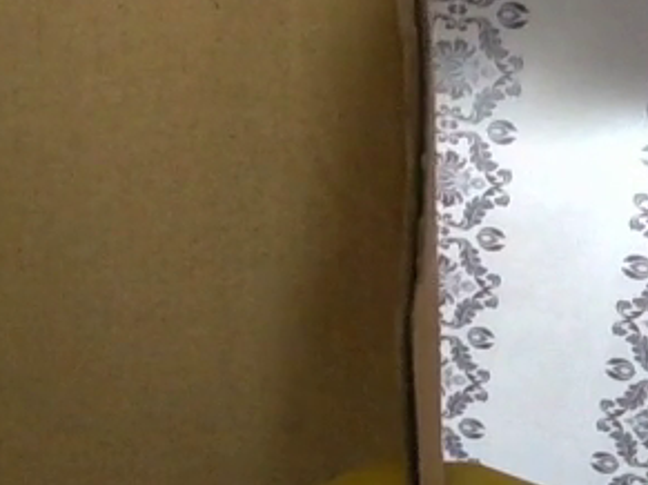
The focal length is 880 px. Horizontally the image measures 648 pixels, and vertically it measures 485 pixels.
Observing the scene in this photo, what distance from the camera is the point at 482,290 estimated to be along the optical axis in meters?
0.472

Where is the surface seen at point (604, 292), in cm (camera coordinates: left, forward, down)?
(-14.5, 44.5, 2.6)

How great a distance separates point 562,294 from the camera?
45.5 centimetres

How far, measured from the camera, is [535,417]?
489mm

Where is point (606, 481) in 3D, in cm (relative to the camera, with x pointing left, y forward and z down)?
(-15.8, 48.5, 13.3)

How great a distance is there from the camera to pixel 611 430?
1.549ft

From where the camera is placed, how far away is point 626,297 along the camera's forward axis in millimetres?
440

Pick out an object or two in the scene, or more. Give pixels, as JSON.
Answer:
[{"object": "raised cardboard panel", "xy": [61, 185]}]

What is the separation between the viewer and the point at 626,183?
419 millimetres

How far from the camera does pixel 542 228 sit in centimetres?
44.6

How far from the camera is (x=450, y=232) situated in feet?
1.533
